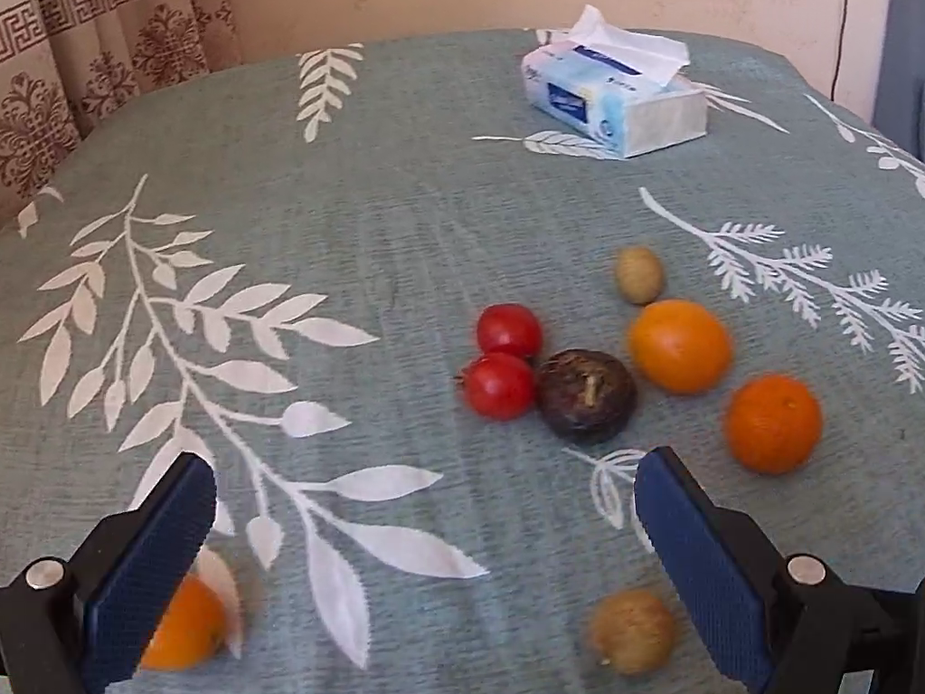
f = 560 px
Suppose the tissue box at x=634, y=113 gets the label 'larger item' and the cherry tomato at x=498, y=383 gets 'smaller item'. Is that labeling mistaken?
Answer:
no
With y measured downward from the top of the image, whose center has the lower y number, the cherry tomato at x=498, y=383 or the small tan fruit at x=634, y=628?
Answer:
the cherry tomato
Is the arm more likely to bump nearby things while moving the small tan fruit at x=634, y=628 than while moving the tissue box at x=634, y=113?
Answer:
no
